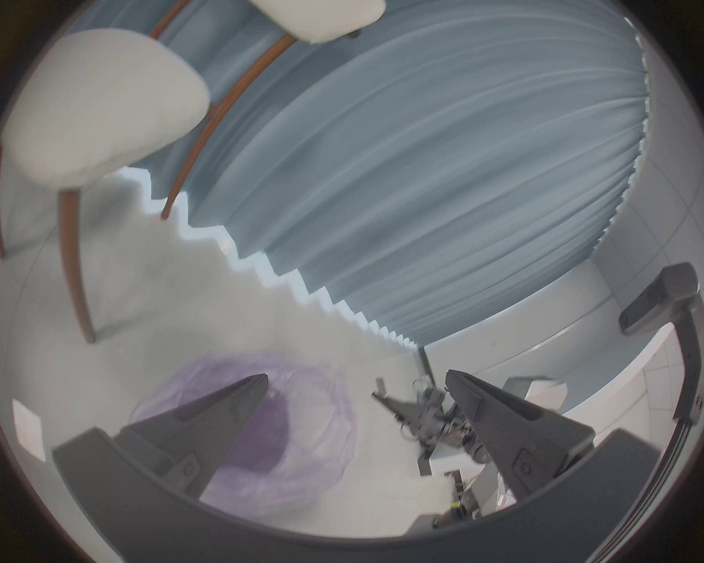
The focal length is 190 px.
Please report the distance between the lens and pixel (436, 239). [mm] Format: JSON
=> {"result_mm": 814}
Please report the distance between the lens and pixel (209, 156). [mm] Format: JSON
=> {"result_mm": 389}
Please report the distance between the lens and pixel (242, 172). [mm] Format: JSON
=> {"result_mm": 417}
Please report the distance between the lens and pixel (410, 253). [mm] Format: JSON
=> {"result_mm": 866}
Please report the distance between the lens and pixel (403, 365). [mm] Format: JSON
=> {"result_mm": 1644}
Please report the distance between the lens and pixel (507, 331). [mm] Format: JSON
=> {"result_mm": 1834}
